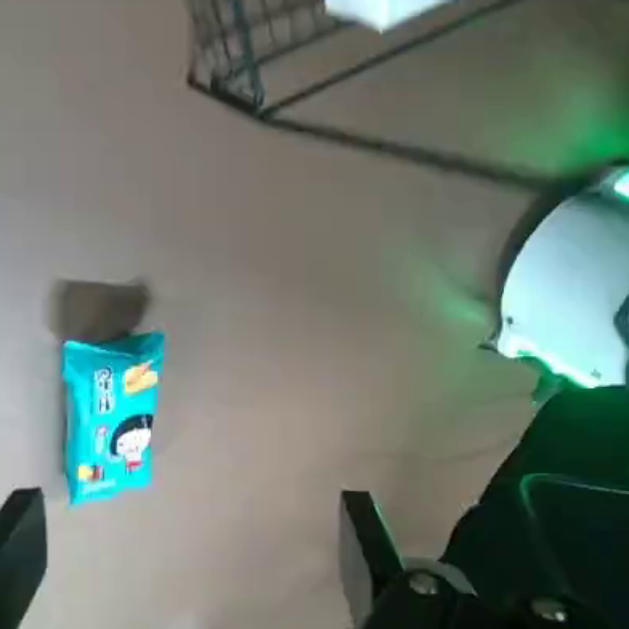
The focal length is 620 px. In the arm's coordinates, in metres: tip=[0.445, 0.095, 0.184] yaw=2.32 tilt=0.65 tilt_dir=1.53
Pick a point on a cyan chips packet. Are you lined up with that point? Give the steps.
Cyan chips packet: pixel (111, 377)
Where the gripper would land if it went straight down: (25, 221)
Offset right in the picture ≈ 0.021 m
Offset up in the picture ≈ -0.083 m
Picture right, in the arm's axes = (cos(yaw), sin(yaw)) = (cos(2.32), sin(2.32)) = (-0.681, 0.732)
Picture up, in the arm's axes = (-sin(yaw), cos(yaw)) = (-0.732, -0.681)
Move = offset right × picture right + offset up × picture up = 0.021 × (-0.681, 0.732) + (-0.083) × (-0.732, -0.681) = (0.046, 0.072) m
Target = tip + move = (0.445, 0.095) + (0.046, 0.072) = (0.491, 0.167) m
Length of the move = √(0.046² + 0.072²) = 0.085 m
Lined up (within 0.02 m)? 0.085 ≥ 0.02, so no
